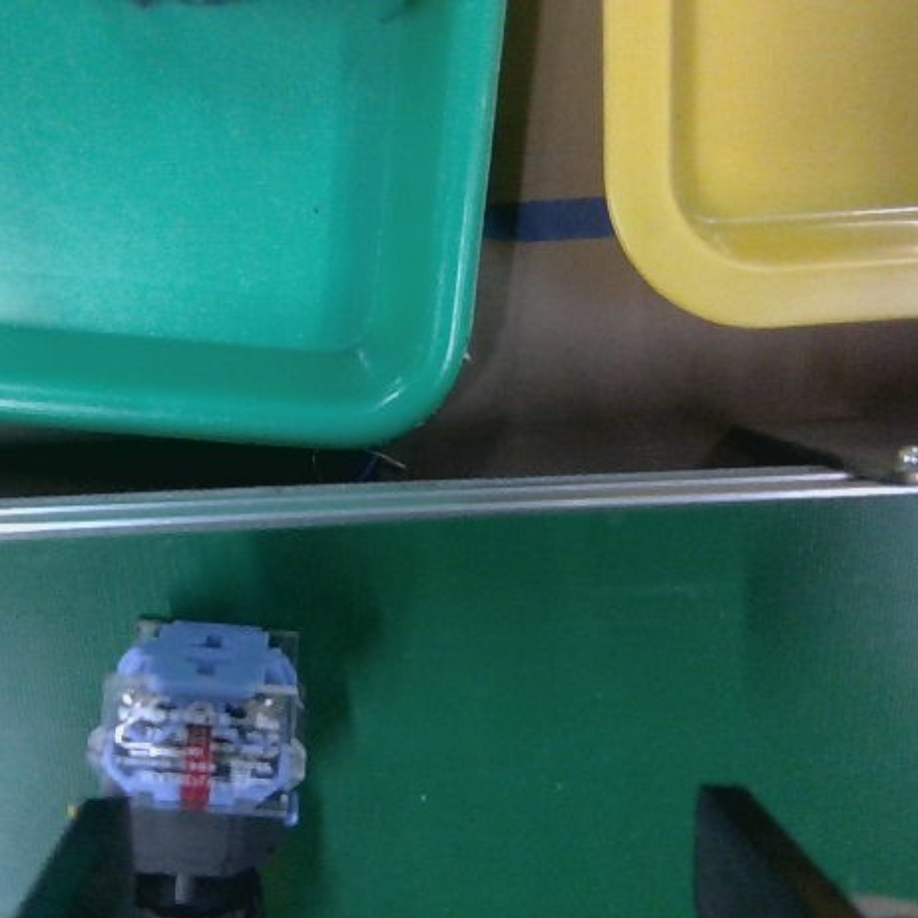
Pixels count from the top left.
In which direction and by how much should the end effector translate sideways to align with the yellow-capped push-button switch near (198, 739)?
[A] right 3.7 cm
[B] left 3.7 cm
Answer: B
